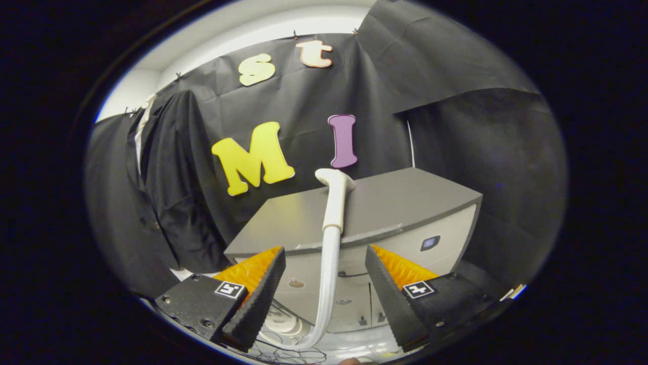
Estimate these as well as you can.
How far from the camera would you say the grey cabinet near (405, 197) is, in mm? 325 mm
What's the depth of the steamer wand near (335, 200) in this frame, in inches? 11.1 in
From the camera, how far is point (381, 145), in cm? 72.7 cm
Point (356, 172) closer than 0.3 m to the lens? nope
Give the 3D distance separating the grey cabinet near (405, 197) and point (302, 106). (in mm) 622 mm
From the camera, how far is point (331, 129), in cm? 71.9 cm
